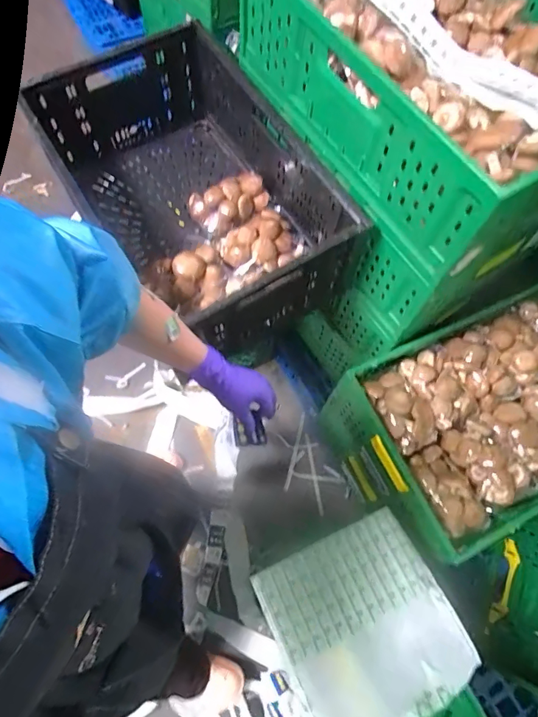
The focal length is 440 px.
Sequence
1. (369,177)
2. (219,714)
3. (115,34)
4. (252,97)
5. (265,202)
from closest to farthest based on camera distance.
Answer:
(369,177), (252,97), (265,202), (219,714), (115,34)

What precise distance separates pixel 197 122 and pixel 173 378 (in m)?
0.717

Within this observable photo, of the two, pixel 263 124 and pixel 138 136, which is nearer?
pixel 263 124

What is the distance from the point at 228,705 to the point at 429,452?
2.568 feet

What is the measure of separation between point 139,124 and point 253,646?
1288mm

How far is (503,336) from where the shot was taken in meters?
0.965

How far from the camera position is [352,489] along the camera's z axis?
1.260 metres

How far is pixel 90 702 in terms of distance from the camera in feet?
1.498

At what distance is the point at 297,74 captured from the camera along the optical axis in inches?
29.12

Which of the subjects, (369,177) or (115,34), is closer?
(369,177)

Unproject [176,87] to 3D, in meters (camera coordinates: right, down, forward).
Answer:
(-0.208, -0.611, 0.987)

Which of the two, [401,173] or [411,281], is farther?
[411,281]

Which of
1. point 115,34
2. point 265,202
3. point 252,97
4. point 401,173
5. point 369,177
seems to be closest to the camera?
point 401,173

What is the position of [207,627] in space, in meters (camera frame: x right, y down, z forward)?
(-0.155, 0.683, 1.108)

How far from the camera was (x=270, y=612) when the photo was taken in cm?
68.5

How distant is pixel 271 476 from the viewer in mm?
1319

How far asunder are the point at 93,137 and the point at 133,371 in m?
0.692

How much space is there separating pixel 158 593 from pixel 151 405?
0.834 metres

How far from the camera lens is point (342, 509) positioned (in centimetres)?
124.5

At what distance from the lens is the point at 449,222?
2.000ft

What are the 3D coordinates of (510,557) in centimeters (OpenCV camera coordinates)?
(61.5, 50.7, 111.0)

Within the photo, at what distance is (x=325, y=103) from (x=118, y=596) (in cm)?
75.6

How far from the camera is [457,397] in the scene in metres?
0.897
